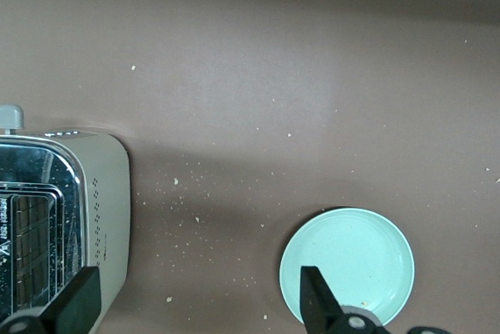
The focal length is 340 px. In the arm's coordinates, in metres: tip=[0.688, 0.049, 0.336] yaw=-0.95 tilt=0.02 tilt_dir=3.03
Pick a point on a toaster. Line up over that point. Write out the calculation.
Toaster: pixel (36, 204)
Going straight down, the gripper lands at: (219, 162)
Error right in the picture ≈ -0.197 m
Error up in the picture ≈ -0.021 m
Picture right, in the arm's axes = (cos(yaw), sin(yaw)) = (cos(-0.95), sin(-0.95)) = (0.582, -0.813)
Picture up, in the arm's axes = (-sin(yaw), cos(yaw)) = (0.813, 0.582)
Move = error right × picture right + error up × picture up = -0.197 × (0.582, -0.813) + (-0.021) × (0.813, 0.582) = (-0.132, 0.148) m
New position = tip + move = (0.688, 0.049) + (-0.132, 0.148) = (0.556, 0.197) m
Length of the move = √((-0.132)² + 0.148²) = 0.198 m
Lined up before the move (within 0.02 m)? 0.198 ≥ 0.02, so no
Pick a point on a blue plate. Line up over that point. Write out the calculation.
Blue plate: pixel (361, 252)
Going straight down, the gripper lands at: (219, 162)
Error right in the picture ≈ 0.212 m
Error up in the picture ≈ -0.140 m
Picture right, in the arm's axes = (cos(yaw), sin(yaw)) = (cos(-0.95), sin(-0.95)) = (0.582, -0.813)
Picture up, in the arm's axes = (-sin(yaw), cos(yaw)) = (0.813, 0.582)
Move = error right × picture right + error up × picture up = 0.212 × (0.582, -0.813) + (-0.140) × (0.813, 0.582) = (0.010, -0.254) m
New position = tip + move = (0.688, 0.049) + (0.010, -0.254) = (0.698, -0.205) m
Length of the move = √(0.010² + (-0.254)²) = 0.254 m
Lined up before the move (within 0.02 m)? 0.254 ≥ 0.02, so no
